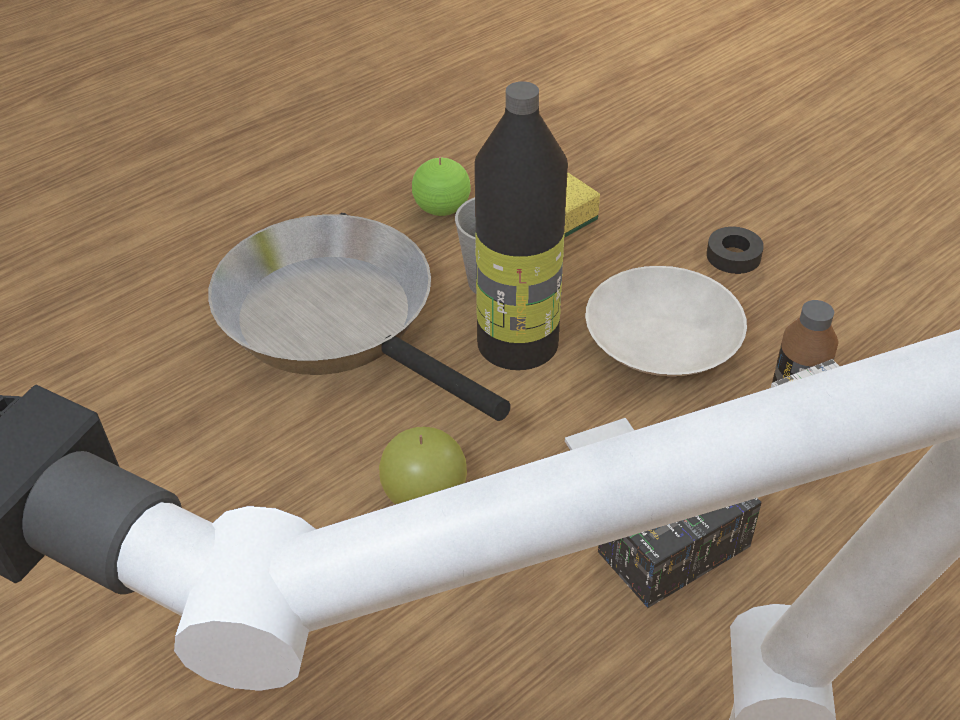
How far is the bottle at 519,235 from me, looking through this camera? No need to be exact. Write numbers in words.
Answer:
One hundred eleven centimetres
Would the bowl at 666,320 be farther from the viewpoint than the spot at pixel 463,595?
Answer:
Yes
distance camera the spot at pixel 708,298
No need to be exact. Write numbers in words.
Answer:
One hundred twenty-nine centimetres
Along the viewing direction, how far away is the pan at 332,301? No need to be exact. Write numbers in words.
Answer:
One hundred thirty-two centimetres
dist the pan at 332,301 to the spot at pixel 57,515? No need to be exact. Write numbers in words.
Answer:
Seventy-one centimetres
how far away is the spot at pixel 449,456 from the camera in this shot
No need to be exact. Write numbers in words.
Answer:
One hundred seven centimetres
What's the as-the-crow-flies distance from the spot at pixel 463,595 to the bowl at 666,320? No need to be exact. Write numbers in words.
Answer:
Forty-one centimetres
